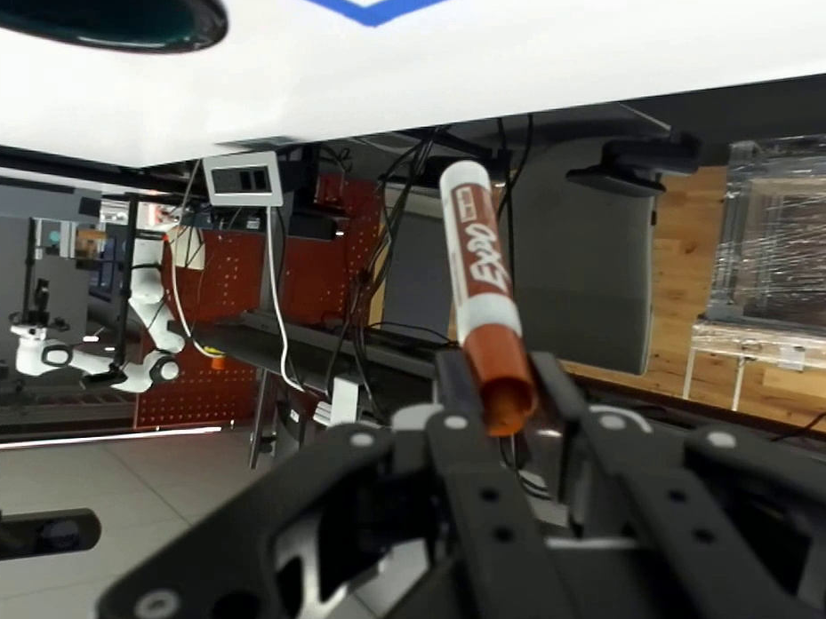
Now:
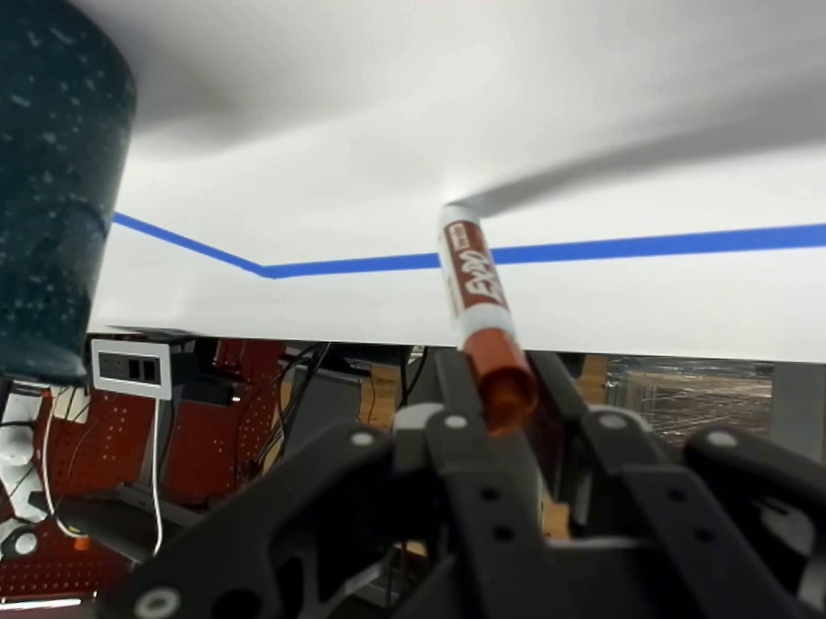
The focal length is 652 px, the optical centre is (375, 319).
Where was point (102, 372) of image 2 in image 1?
[217, 188]
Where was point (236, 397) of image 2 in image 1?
[339, 231]
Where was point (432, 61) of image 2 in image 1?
out of view
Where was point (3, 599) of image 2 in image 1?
[156, 428]
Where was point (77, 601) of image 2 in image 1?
[218, 428]
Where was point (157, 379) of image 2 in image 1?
[268, 187]
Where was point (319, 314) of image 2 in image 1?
[421, 80]
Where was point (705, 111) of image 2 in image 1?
out of view
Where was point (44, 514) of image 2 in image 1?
[181, 342]
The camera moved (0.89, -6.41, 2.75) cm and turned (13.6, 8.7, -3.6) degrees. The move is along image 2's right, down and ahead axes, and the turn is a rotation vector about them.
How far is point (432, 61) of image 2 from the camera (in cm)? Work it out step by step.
In image 1: out of view, so can't triangulate
Depth ≈ 15.9 cm
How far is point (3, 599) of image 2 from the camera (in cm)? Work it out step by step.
In image 1: (156, 428)
Lens distortion: small
Corrected for the turn = (156, 428) rotated by (-13.6, -8.7, 3.6) degrees = (5, 591)
Disparity in y = 591 - 599 = -8 px, too small to triangulate
Depth ≈ 520.6 cm
